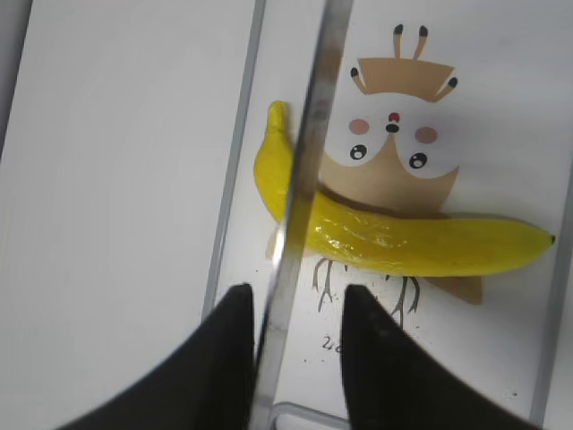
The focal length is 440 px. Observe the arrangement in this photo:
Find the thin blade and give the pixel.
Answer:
[301,207]

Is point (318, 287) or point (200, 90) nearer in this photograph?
point (318, 287)

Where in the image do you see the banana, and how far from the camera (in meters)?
[394, 243], 0.253 meters

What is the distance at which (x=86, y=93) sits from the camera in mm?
355

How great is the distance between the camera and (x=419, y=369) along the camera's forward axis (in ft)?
0.258

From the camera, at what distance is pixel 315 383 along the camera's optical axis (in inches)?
11.72

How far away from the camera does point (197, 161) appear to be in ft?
1.076

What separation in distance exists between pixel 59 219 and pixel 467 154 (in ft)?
1.025

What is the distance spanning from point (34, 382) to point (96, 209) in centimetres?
15.3

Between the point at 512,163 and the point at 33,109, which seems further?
the point at 33,109

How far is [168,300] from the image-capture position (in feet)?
1.089

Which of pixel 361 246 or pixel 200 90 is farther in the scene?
pixel 200 90

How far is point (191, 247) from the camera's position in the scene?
327 millimetres

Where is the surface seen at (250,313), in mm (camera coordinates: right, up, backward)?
(-9, -26, -105)

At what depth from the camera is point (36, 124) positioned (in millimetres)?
368

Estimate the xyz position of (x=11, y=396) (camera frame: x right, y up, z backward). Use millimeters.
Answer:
(-232, -162, -369)

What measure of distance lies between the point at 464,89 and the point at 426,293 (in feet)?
0.429

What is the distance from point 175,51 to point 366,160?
16.9cm

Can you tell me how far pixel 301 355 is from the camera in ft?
0.986
